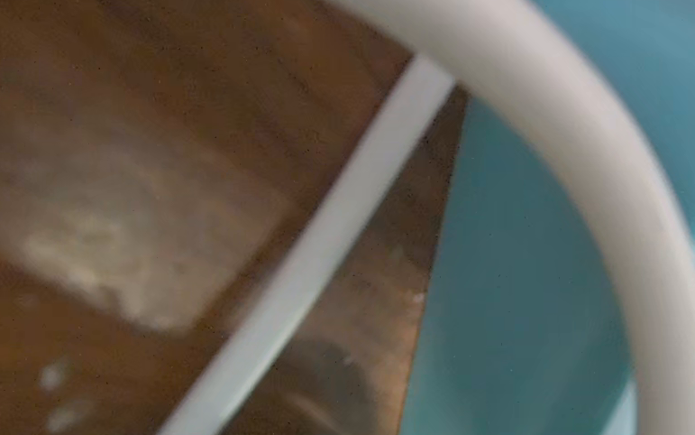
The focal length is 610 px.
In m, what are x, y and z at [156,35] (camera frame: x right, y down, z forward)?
(-0.015, -0.014, 0.051)

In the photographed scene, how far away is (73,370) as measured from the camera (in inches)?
2.70

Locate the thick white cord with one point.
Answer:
[663, 316]

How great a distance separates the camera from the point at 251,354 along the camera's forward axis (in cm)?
7.8

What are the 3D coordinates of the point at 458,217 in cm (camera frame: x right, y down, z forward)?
(1.4, 0.0, 7.5)

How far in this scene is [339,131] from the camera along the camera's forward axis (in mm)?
67

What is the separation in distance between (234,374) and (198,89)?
3.6 centimetres

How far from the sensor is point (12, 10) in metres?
0.045

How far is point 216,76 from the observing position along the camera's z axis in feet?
0.184

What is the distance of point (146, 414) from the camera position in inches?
3.10

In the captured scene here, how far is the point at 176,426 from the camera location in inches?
3.12

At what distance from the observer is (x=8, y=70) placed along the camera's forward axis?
47mm
